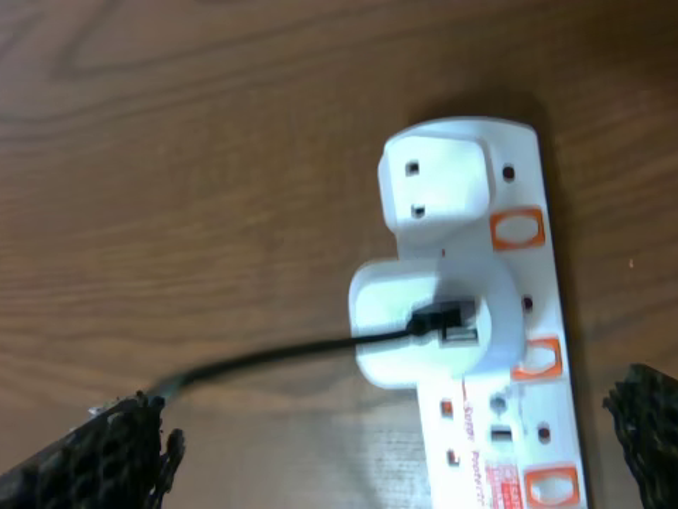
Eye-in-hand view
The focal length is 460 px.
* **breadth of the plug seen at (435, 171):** 4.7 centimeters
